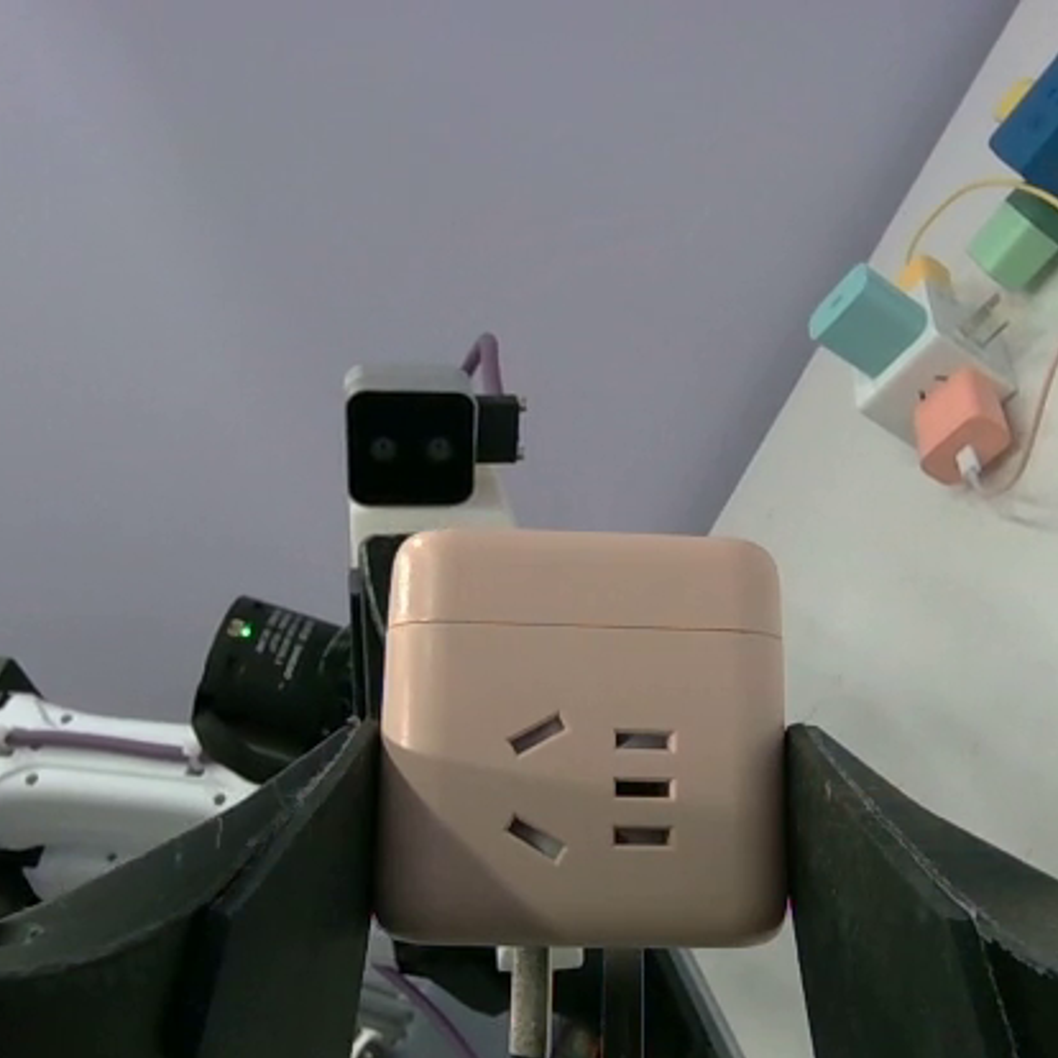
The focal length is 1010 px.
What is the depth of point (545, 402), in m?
0.762
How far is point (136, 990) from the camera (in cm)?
7.1
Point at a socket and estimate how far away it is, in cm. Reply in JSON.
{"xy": [581, 716], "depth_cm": 12.7}
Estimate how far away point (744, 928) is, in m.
0.128
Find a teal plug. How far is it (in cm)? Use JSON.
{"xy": [865, 320], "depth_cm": 50.1}
